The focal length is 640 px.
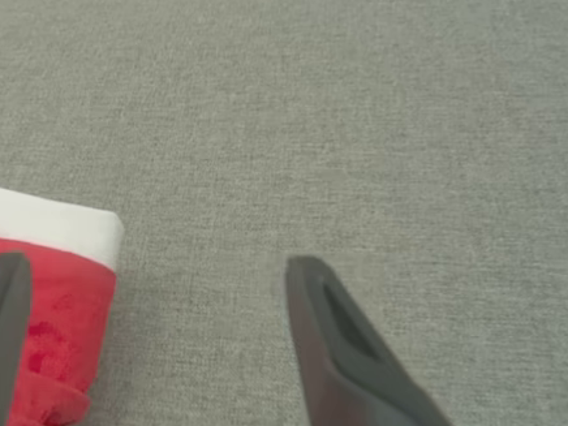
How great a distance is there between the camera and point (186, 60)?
29.9cm

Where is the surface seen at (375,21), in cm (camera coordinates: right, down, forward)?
(4.1, -8.9, 31.6)

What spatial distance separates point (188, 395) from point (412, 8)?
0.714ft

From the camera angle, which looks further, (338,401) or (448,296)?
(448,296)

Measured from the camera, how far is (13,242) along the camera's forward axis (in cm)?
16.9

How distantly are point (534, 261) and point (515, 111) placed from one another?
70mm

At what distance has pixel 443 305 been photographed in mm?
216

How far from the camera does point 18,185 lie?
249 mm

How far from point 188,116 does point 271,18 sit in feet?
0.27

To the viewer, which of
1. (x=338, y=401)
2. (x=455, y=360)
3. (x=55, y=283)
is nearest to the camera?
(x=338, y=401)

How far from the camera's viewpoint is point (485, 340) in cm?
20.9

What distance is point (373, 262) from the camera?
0.23m

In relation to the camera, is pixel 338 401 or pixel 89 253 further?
pixel 89 253

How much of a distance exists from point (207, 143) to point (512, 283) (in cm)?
11.9

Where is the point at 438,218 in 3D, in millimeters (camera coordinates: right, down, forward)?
(51, 2, 238)

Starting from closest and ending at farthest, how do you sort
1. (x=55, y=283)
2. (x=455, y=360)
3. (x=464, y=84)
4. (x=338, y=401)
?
(x=338, y=401) < (x=55, y=283) < (x=455, y=360) < (x=464, y=84)

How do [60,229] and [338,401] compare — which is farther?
[60,229]

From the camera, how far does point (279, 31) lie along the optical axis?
1.029ft

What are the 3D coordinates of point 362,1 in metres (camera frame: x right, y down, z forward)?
(0.037, -0.103, 0.330)

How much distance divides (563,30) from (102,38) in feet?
0.68

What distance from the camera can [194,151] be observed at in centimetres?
25.9

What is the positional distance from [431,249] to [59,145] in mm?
153

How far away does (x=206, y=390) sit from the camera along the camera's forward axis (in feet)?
0.65
